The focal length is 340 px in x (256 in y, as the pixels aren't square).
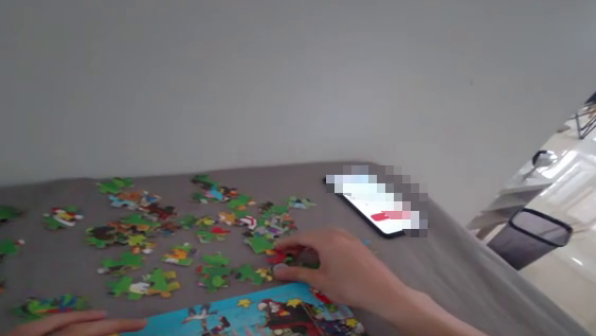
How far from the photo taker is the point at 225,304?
0.905 feet

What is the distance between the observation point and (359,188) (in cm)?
49.4

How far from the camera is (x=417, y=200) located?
488 millimetres

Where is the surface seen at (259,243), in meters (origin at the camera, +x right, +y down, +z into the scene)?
(-0.043, 0.106, 0.359)

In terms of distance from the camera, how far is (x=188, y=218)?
38.2 cm

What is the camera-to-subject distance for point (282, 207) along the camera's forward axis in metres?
0.429

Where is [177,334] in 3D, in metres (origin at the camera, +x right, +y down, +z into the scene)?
(-0.099, 0.173, 0.239)

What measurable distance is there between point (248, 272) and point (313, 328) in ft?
0.323

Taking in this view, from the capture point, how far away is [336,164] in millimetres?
568

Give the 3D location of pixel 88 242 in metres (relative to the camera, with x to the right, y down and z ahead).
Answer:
(-0.201, 0.093, 0.322)

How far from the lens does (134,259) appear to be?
1.020 feet

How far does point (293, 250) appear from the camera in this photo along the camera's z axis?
12.67 inches

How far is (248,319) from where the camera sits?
0.860 ft
